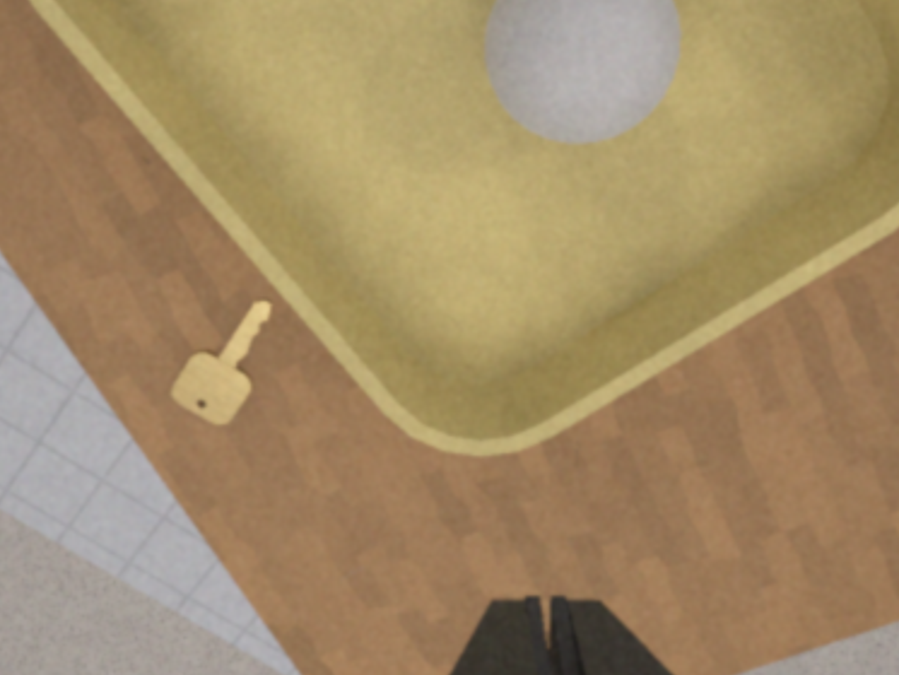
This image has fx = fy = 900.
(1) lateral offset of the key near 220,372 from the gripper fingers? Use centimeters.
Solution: left: 9.5 centimeters
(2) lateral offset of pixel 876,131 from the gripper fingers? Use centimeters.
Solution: right: 13.2 centimeters
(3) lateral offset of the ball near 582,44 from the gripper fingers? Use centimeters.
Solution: right: 2.5 centimeters
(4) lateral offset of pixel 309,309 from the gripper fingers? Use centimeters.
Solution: left: 5.4 centimeters
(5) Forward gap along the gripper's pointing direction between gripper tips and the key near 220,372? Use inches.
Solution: approximately 8.9 inches
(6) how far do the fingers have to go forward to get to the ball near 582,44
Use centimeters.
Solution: approximately 16.9 centimeters
